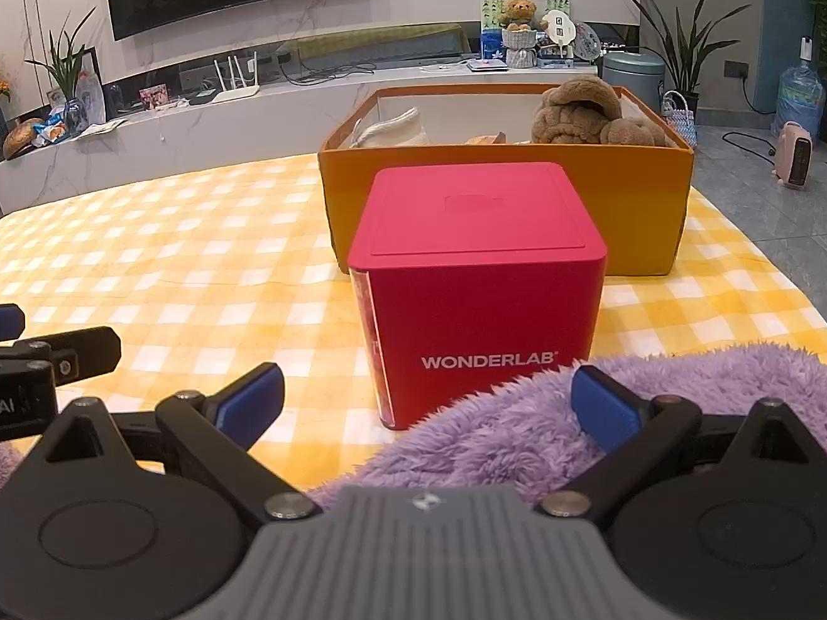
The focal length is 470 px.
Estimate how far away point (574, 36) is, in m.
1.775
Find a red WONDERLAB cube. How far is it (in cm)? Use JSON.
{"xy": [475, 299], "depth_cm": 21.4}
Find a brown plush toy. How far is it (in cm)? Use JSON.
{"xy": [582, 111], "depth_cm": 37.8}
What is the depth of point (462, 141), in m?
0.537
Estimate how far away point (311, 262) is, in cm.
42.3
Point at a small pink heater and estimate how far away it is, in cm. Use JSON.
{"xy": [795, 155], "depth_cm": 131.8}
